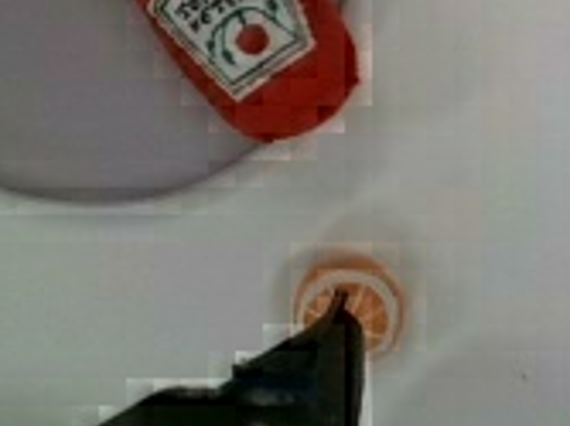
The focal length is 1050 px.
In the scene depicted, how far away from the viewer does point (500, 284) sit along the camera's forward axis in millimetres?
501

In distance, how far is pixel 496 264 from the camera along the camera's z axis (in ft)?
1.648

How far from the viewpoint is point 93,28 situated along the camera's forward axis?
1.549 ft

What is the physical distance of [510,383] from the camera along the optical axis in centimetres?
49.6

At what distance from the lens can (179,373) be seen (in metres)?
0.504

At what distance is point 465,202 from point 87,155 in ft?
0.585

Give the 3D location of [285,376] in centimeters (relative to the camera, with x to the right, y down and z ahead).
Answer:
(0.0, 2.0, 13.0)

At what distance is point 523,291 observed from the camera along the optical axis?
499 millimetres

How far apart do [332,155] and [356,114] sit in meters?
0.023

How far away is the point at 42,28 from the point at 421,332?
0.222m

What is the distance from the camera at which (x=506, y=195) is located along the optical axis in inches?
19.91

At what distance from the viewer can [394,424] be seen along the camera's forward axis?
500 mm

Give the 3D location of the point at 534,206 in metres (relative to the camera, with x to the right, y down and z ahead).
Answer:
(0.121, -0.003, 0.504)

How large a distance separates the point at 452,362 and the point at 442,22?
0.548ft

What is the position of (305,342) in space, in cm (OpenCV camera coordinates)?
(0.3, 1.7, 14.2)

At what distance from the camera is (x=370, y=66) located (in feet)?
1.688

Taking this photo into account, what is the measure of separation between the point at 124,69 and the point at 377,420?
0.199 m

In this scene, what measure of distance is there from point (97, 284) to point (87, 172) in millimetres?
61
